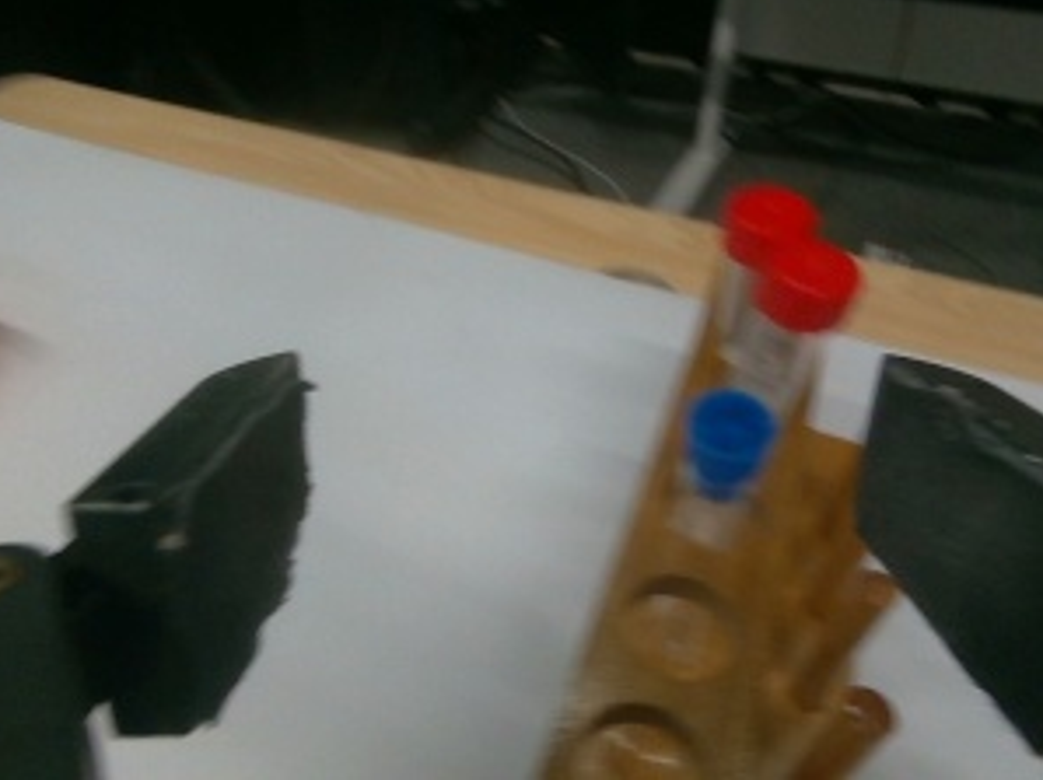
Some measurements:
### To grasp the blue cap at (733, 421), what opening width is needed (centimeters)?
Probably around 1.5 centimeters.

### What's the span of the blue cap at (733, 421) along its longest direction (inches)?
I'd say 0.9 inches.

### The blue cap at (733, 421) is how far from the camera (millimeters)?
That's 143 millimeters.

